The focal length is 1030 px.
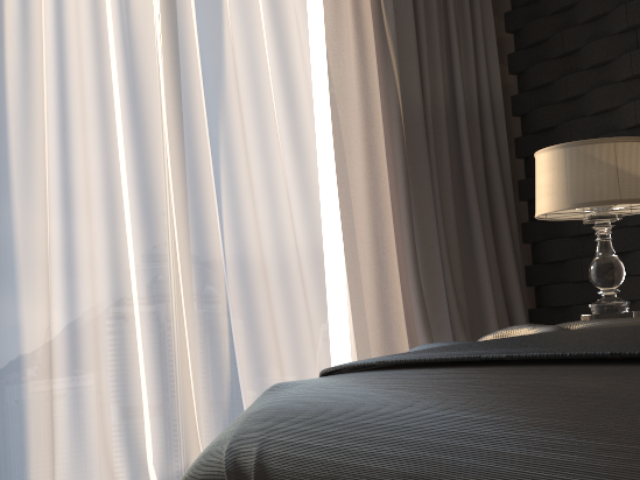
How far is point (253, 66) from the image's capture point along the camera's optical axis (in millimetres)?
4103

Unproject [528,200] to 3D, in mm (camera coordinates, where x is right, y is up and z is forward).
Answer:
(969, 182, 4699)

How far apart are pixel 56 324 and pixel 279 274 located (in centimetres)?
90

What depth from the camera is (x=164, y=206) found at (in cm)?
375

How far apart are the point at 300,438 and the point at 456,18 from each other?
3305mm

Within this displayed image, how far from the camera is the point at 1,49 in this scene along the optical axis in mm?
3531

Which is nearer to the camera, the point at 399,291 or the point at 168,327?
the point at 168,327

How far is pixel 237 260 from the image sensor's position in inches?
157

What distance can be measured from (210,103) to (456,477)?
2.85m

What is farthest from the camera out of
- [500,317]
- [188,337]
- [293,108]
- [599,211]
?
[500,317]

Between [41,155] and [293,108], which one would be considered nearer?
[41,155]

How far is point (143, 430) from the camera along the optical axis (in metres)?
3.61

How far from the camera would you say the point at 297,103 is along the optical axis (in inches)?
165

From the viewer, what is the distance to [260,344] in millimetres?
3977

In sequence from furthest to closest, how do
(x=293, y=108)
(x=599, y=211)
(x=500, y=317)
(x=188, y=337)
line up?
1. (x=500, y=317)
2. (x=293, y=108)
3. (x=188, y=337)
4. (x=599, y=211)

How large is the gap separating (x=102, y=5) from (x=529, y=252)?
7.34 feet

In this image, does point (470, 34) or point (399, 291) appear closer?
point (399, 291)

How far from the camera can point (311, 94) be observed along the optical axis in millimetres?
4267

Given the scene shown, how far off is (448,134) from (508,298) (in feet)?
2.62

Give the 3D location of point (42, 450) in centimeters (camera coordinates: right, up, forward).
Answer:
(-90, -68, 343)

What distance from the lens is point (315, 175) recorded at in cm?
421

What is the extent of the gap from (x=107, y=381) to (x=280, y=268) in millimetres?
824

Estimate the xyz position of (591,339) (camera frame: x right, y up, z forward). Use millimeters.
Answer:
(444, -163, 1647)
